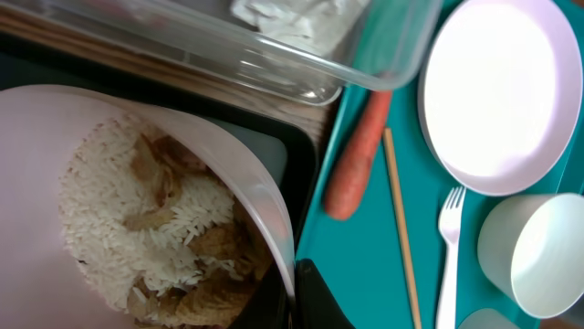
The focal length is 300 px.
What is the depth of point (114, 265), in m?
0.12
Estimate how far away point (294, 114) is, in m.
0.24
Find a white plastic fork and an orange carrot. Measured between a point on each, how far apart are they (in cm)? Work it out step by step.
White plastic fork: pixel (451, 213), depth ≈ 29.0 cm
Orange carrot: pixel (349, 179), depth ≈ 23.5 cm
Offset across the image ≈ 11.6 cm
Depth offset = 29.0 − 23.5 = 5.5 cm
Straight-line distance = √(offset across the image² + depth offset²) = √(11.6² + 5.5²) = 12.8 cm
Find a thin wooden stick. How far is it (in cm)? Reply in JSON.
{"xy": [388, 140], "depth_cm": 26.2}
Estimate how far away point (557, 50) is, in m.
0.28
